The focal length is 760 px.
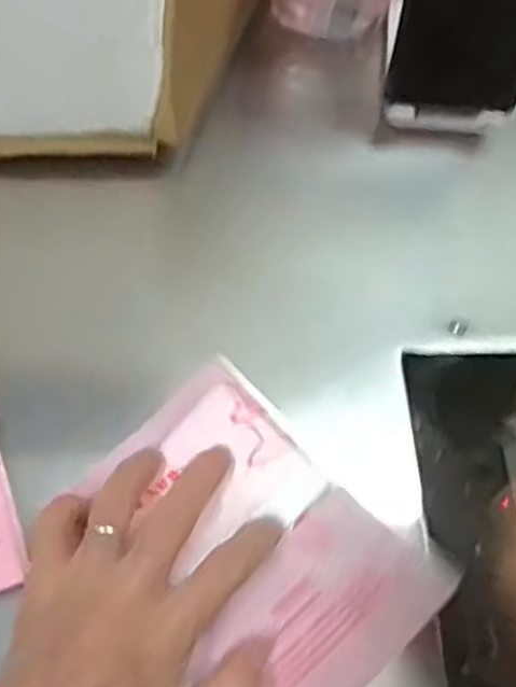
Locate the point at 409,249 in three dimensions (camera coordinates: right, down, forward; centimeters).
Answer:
(9.3, -5.7, 49.0)

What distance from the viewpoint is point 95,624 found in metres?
0.303

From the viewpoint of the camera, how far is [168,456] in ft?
1.243

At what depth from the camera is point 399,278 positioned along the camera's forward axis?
1.614 ft

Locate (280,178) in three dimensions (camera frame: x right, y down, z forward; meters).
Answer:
(0.014, -0.106, 0.508)

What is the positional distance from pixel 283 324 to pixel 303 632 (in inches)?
8.86

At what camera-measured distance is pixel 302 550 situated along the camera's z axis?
37.0cm

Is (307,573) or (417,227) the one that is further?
(417,227)

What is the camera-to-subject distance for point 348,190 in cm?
50.0

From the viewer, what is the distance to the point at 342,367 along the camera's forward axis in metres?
0.507

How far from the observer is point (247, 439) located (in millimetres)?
381

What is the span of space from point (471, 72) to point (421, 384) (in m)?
0.182

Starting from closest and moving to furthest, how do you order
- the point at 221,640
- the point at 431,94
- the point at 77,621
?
1. the point at 77,621
2. the point at 221,640
3. the point at 431,94

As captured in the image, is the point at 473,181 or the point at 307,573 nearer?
the point at 307,573

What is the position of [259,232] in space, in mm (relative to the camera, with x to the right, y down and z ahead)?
(0, -73, 518)

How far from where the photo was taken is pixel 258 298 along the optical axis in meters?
0.525

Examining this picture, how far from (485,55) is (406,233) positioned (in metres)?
0.105

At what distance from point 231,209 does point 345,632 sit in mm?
286

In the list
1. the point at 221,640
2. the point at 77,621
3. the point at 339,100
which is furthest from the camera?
the point at 339,100

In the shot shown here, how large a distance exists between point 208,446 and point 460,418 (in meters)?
0.159

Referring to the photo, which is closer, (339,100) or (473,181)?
(473,181)

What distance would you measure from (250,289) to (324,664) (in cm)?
26.1

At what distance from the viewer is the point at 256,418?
0.385 m
